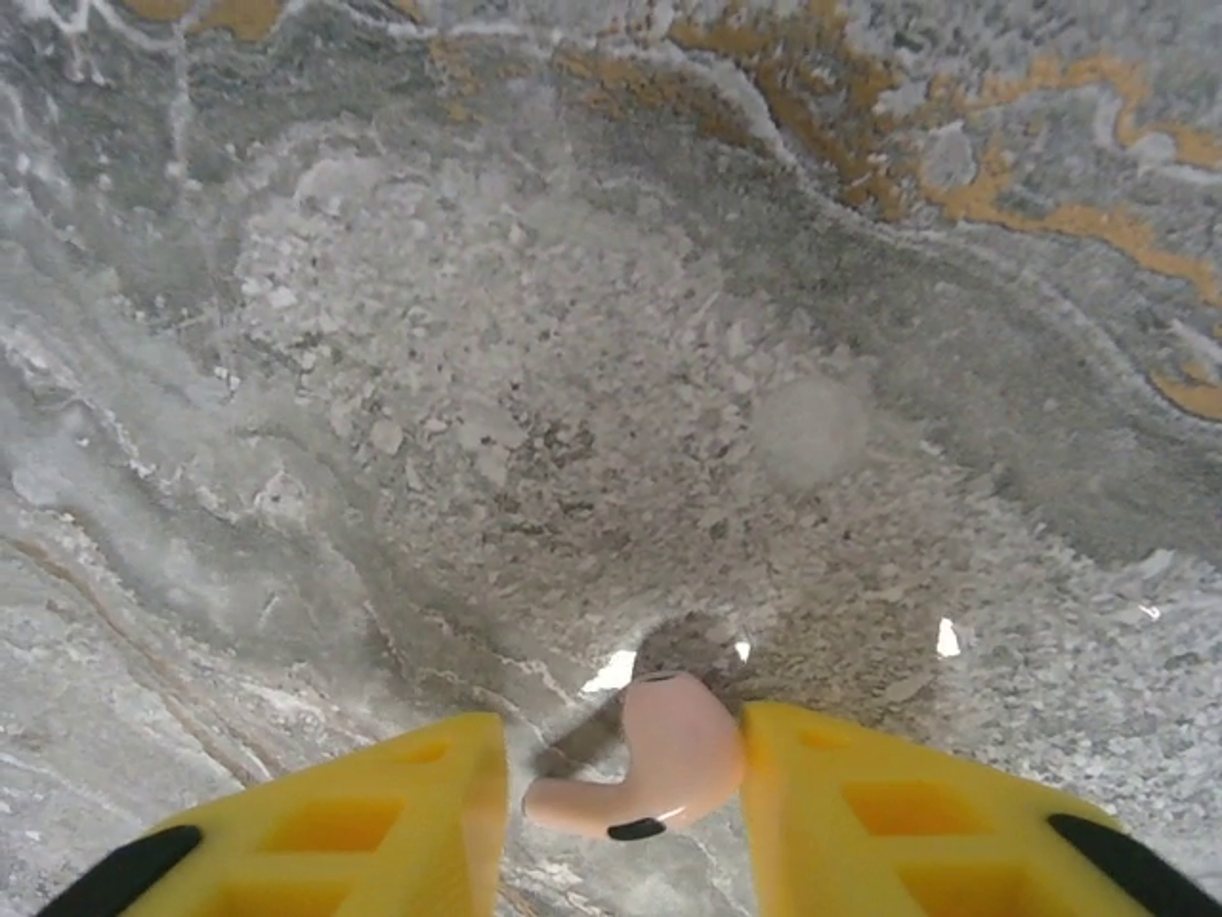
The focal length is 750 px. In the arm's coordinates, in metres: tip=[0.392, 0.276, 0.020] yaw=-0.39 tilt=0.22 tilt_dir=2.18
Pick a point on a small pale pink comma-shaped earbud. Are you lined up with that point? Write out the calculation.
Small pale pink comma-shaped earbud: pixel (650, 759)
Spot straight below the gripper: (622, 741)
Gap right in the image ≈ 0.004 m
Gap up in the image ≈ 0.002 m
Image right, in the arm's axes = (cos(yaw), sin(yaw)) = (cos(-0.39), sin(-0.39)) = (0.925, -0.380)
Image up, in the arm's axes = (-sin(yaw), cos(yaw)) = (0.380, 0.925)
Move = gap right × image right + gap up × image up = 0.004 × (0.925, -0.380) + 0.002 × (0.380, 0.925) = (0.004, 0.000) m
Target = tip + move = (0.392, 0.276) + (0.004, 0.000) = (0.396, 0.276) m
Length of the move = √(0.004² + 0.000²) = 0.004 m
Lined up (within 0.02 m)? 0.004 < 0.02, so yes
